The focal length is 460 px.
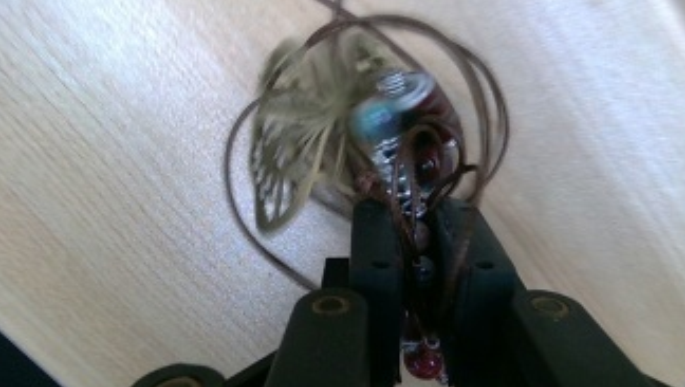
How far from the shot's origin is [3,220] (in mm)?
119

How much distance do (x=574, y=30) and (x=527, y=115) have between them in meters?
0.021

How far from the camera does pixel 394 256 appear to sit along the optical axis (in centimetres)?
7.7

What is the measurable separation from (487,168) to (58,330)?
0.118 metres

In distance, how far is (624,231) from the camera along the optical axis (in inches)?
4.30

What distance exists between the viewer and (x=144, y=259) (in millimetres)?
118

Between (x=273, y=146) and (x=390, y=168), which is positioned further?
(x=273, y=146)

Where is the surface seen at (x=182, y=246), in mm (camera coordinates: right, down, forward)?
(-40, 13, 117)

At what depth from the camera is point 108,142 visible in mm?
113

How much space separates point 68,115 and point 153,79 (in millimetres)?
22

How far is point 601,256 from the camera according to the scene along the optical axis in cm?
11.1

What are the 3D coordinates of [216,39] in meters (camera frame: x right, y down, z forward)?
(-0.028, -0.035, 0.108)

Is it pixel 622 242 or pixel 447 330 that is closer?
pixel 447 330

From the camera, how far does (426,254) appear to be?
87mm

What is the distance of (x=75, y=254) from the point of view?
0.119m

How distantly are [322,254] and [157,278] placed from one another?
0.042 m

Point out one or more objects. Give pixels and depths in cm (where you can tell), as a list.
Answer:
- pendant [349,142]: 9.1 cm
- corded necklace [392,136]

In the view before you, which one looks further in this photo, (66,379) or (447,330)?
(66,379)
